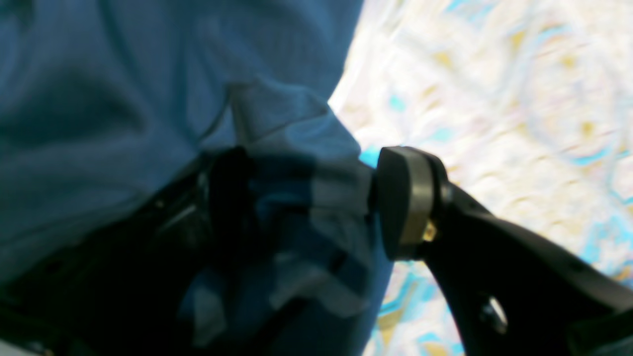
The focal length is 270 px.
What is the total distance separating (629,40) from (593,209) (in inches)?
4.72

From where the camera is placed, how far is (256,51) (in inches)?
4.57

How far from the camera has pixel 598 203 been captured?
170 mm

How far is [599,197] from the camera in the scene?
170 millimetres

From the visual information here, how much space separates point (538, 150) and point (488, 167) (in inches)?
1.43

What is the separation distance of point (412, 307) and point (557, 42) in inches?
7.29

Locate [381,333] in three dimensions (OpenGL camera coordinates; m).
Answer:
(0.032, -0.083, -0.145)

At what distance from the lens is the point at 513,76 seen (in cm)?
15.8

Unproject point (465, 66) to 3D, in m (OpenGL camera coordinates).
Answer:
(0.082, 0.065, -0.153)

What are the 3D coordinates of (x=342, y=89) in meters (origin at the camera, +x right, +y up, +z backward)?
(0.010, 0.045, -0.134)

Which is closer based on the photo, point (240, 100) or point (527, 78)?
point (240, 100)

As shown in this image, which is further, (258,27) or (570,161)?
(570,161)

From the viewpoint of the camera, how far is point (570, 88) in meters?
0.166

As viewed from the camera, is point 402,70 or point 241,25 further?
point 402,70

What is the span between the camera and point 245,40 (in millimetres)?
115

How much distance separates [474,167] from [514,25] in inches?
3.58

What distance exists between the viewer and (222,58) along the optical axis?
114mm

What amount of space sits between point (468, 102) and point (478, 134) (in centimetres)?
2.0

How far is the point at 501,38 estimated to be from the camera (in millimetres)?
158

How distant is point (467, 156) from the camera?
152 mm

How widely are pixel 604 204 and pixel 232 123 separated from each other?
0.760 ft
